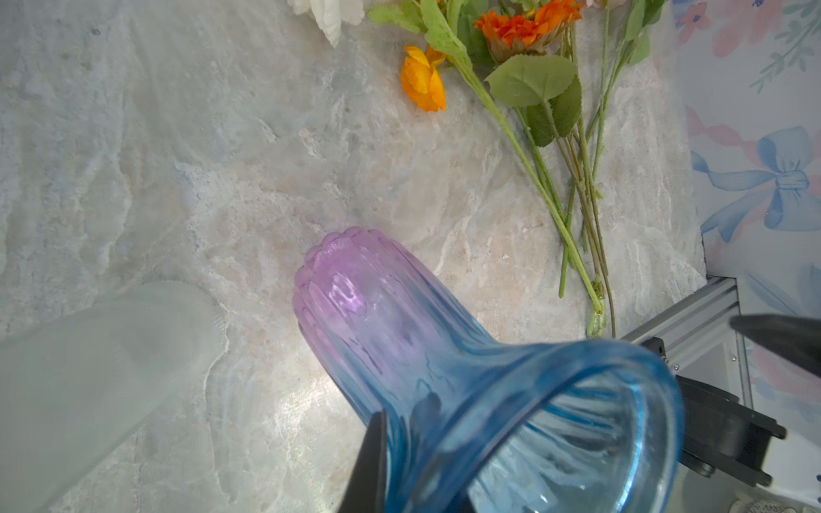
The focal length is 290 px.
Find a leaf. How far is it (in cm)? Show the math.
Pixel: (531, 77)
Endpoints: (486, 80), (572, 80)
Span in the image = 572 - 486 = 86 px
Physical span ≈ 8.8 cm
Depth = focal length · physical span / span in the image = 290 · 8.8 / 86 = 29.7 cm
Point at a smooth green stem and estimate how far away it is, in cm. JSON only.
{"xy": [463, 63], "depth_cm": 29.8}
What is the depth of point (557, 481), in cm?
10.4
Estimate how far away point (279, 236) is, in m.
0.28
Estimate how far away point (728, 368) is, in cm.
51.8
